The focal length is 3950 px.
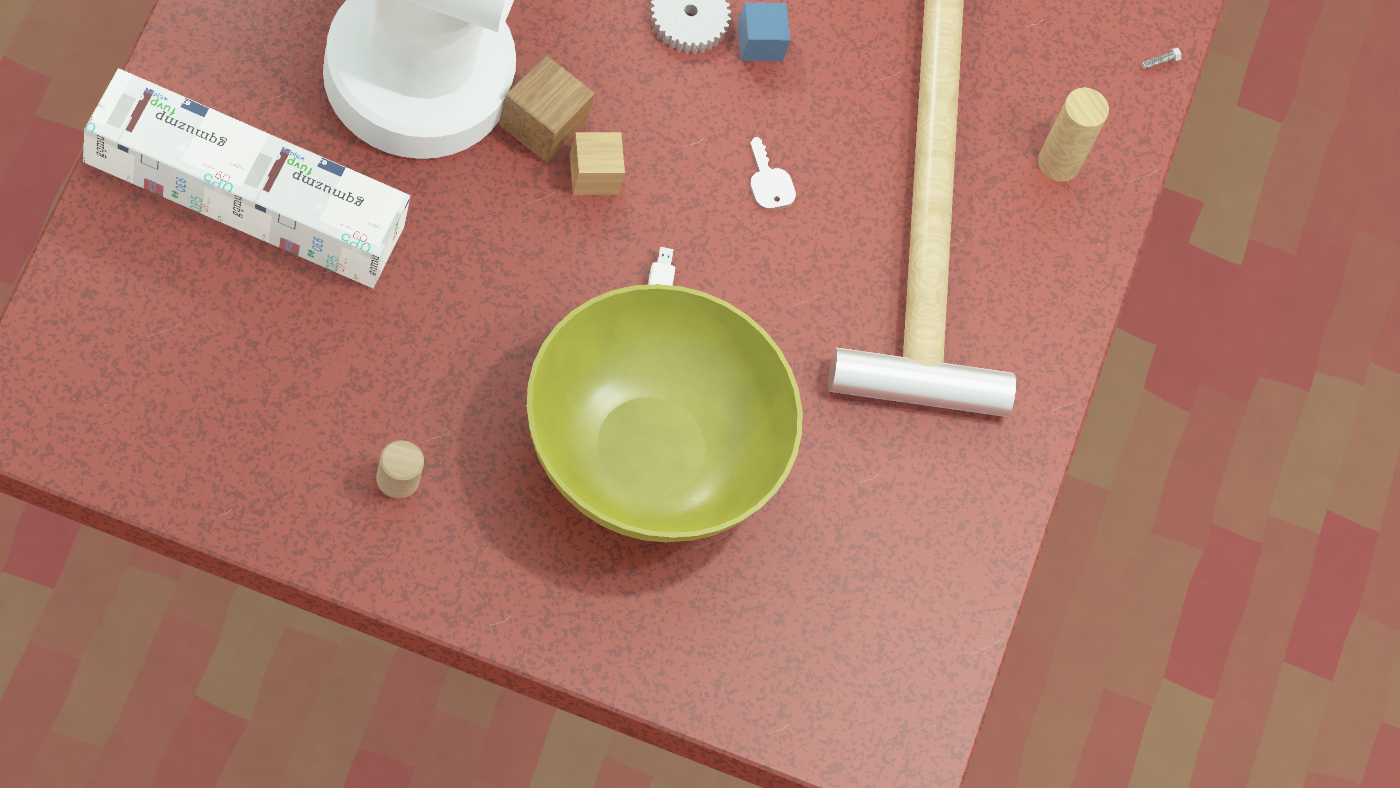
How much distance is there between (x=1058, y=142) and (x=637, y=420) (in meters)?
0.323

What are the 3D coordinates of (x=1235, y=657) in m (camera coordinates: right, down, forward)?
(0.440, 0.217, 3.245)

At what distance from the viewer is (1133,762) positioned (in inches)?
125.59

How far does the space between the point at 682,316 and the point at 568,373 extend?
7.7 cm

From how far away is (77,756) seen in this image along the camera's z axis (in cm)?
304.8

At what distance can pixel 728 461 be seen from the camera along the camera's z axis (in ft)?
7.700

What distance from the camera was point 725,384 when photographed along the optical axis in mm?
2359

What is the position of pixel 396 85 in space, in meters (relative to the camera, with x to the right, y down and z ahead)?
(-0.183, -0.186, 2.380)

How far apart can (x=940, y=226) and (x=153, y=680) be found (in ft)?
3.079

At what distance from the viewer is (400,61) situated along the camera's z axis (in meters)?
2.355

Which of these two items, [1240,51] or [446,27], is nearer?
[446,27]

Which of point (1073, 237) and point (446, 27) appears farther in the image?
point (1073, 237)

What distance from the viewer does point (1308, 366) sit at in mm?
3374

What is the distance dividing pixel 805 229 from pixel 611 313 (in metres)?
0.159

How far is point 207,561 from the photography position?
228.7 cm

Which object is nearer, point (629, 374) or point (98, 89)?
point (629, 374)

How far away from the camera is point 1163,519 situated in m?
3.288
